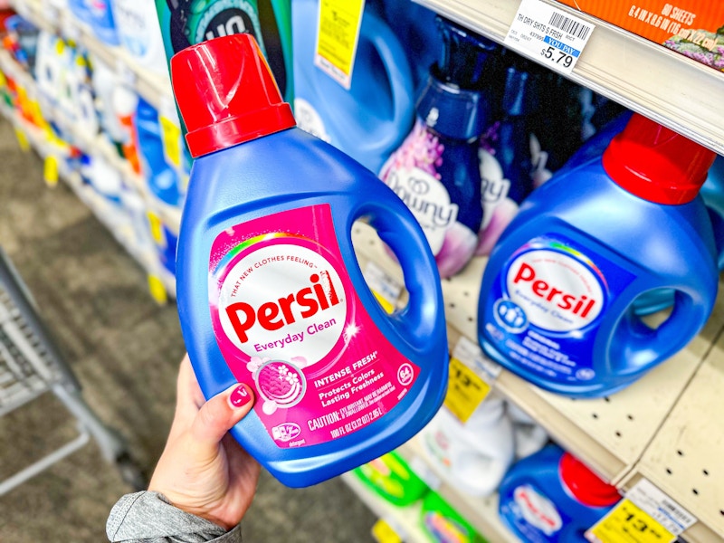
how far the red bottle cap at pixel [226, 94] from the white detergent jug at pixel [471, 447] Just about 47.4 centimeters.
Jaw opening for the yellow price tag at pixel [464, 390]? It's about 5.6 centimeters across.
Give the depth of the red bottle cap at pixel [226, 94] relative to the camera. 50.6 centimeters from the camera.
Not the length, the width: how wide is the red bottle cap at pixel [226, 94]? It measures about 7.0 centimeters.
